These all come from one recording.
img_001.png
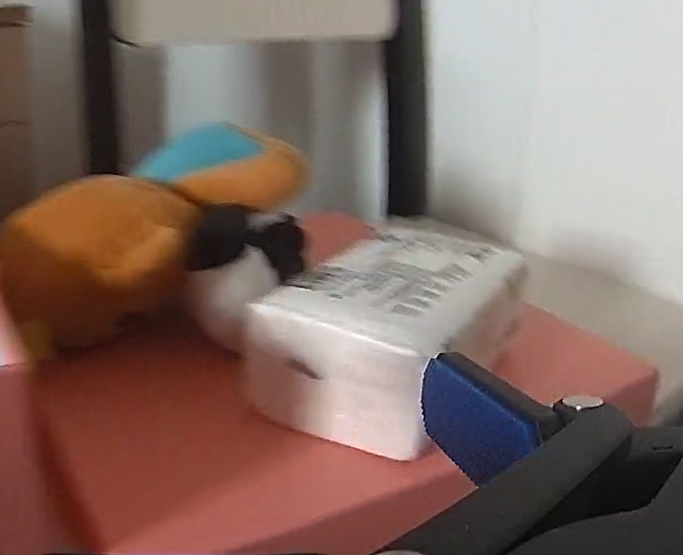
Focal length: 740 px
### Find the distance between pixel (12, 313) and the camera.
Approximately 32.3 centimeters

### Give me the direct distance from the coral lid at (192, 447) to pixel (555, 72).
Approximately 45.5 centimeters

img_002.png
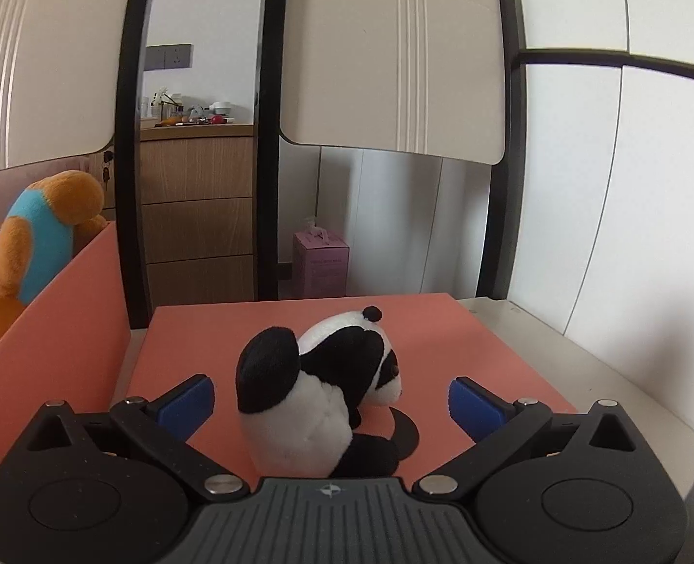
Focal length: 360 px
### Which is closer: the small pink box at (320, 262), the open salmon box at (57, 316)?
The open salmon box

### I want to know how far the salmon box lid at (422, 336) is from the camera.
Approximately 29.4 centimeters

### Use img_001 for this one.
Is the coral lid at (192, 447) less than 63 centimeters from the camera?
Yes

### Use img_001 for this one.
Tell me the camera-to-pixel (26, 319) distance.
Approximately 32.2 centimeters

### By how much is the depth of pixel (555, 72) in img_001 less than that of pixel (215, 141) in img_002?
10.5 centimeters

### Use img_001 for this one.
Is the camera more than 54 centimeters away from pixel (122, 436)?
No

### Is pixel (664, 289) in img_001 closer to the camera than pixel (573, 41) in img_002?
No

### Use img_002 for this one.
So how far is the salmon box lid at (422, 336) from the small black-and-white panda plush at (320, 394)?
Approximately 16.6 centimeters

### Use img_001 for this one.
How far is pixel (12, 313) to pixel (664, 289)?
Approximately 47.8 centimeters

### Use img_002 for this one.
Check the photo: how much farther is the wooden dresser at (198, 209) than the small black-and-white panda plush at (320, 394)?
Approximately 60.6 centimeters

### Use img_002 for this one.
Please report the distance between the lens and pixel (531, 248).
Approximately 44.4 centimeters

